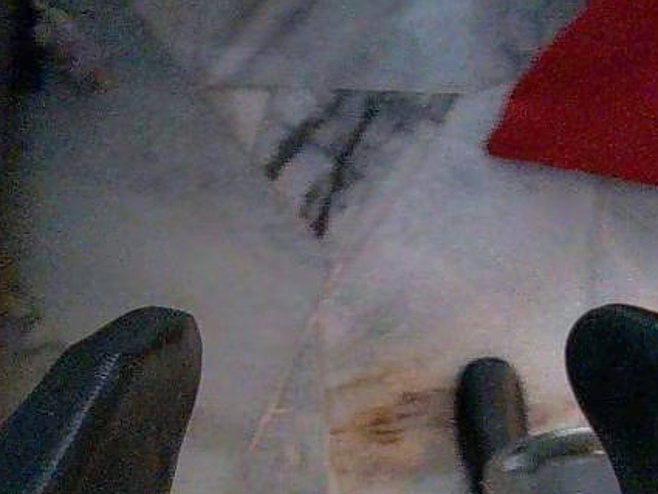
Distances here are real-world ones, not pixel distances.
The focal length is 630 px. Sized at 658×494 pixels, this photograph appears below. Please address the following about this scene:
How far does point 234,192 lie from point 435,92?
235mm

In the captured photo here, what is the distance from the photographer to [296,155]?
2.186ft

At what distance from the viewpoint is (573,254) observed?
617mm

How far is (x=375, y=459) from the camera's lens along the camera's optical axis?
24.53 inches

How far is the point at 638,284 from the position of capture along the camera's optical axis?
0.606m

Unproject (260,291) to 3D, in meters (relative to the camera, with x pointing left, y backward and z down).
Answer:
(0.072, -0.655, 0.048)

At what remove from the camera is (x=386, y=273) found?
64.0cm

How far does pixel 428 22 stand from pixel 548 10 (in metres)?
0.123

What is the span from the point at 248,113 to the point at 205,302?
20.6 centimetres

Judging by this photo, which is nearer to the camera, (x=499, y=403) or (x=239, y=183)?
(x=499, y=403)

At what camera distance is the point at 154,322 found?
89 millimetres

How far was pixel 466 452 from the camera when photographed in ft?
1.949

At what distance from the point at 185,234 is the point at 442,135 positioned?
11.41 inches

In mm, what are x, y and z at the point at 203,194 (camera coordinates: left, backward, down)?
(134, -676, -56)

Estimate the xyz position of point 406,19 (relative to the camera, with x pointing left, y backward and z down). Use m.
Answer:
(-0.081, -0.666, -0.237)

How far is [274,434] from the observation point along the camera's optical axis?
638 mm

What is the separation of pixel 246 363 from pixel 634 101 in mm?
438

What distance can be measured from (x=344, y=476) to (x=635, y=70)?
1.502 feet

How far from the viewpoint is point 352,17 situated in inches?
26.55

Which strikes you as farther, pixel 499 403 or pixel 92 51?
pixel 92 51
